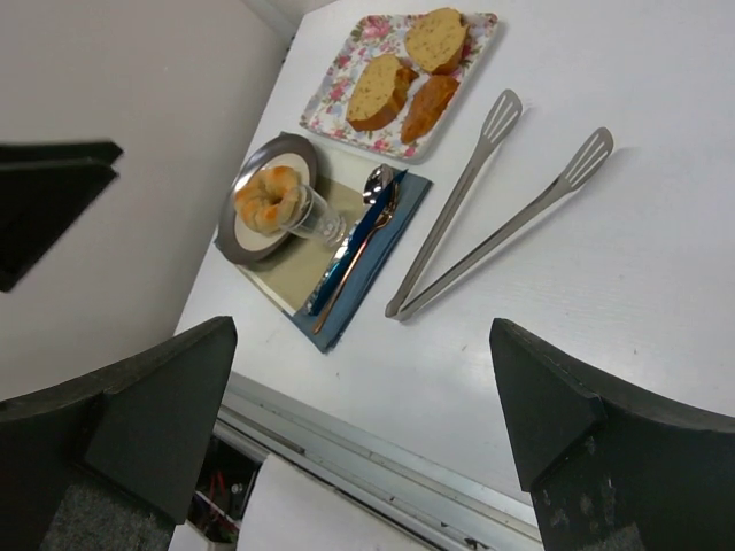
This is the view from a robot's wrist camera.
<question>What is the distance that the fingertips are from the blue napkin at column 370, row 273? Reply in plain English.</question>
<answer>It measures 38.3 cm.</answer>
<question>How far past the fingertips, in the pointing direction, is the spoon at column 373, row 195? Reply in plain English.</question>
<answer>34.6 cm along the approach axis.</answer>
